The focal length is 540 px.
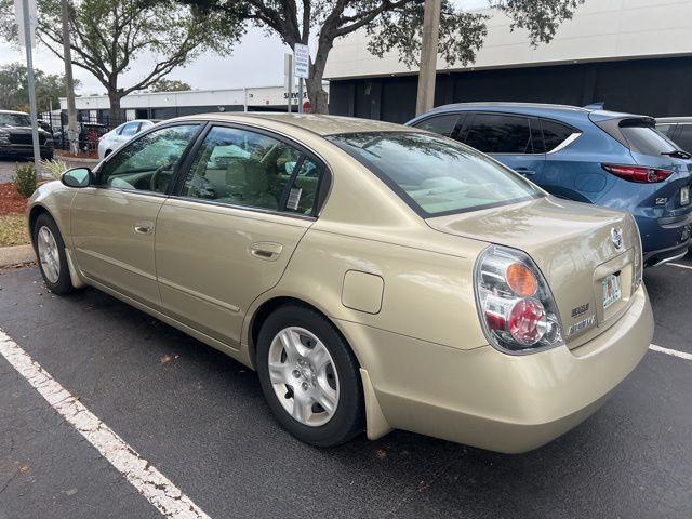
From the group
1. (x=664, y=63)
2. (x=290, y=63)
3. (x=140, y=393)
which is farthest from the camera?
(x=664, y=63)

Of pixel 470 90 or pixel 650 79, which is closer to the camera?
pixel 650 79

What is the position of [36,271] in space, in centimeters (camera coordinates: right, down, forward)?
(-307, 12, 537)

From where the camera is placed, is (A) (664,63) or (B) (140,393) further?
(A) (664,63)

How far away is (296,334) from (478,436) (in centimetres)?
94

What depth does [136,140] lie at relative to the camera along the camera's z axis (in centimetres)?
379

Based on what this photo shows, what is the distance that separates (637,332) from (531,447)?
918 millimetres

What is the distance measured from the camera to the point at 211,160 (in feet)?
10.5

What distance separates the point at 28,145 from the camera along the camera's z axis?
17.6 meters

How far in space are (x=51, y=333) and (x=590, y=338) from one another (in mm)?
3526

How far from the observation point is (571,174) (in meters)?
4.82

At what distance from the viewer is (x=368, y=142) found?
2879mm

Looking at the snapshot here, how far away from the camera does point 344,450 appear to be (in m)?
2.59

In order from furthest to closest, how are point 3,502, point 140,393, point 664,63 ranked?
point 664,63
point 140,393
point 3,502

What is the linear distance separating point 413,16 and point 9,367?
1717cm

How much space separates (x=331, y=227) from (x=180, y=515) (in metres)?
1.34

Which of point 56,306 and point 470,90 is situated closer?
point 56,306

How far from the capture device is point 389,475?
2.43 m

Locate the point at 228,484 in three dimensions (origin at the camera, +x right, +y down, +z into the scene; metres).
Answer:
(-0.51, 0.97, 2.34)

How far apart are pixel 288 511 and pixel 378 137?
193 cm

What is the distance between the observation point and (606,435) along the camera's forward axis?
109 inches

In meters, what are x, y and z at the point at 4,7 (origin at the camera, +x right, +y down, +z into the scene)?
(-15.54, -11.50, 24.67)

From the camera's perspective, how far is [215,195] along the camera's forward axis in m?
3.08
